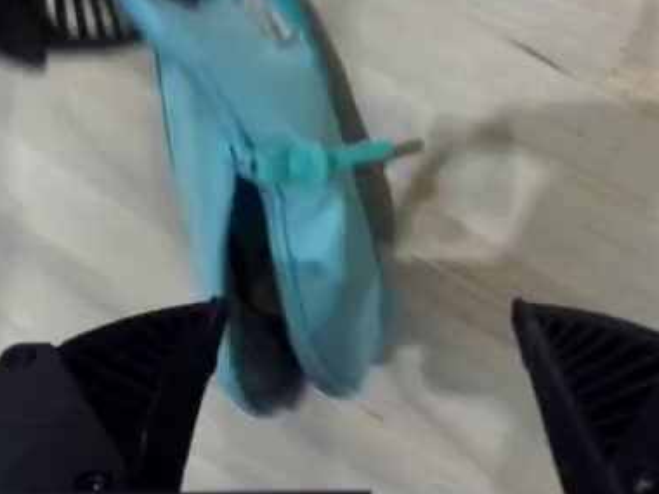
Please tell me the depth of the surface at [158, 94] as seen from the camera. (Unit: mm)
367 mm

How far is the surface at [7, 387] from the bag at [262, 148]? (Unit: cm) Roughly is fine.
16 cm

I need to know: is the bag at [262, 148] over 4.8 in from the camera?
yes

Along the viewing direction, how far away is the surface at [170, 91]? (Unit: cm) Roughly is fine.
29 cm

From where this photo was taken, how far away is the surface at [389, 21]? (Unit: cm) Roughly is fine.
33 cm

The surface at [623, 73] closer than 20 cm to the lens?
no

